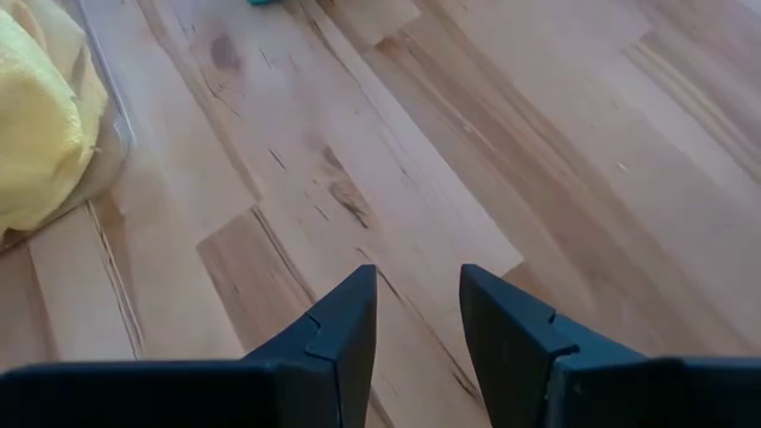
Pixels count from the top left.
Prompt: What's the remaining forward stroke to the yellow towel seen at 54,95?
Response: 4.7 in

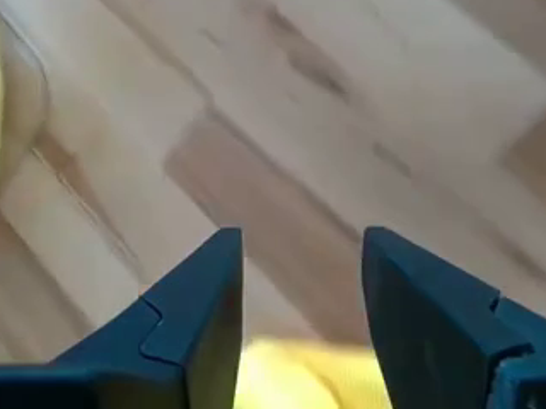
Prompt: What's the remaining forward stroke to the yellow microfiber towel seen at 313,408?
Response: 2.6 in

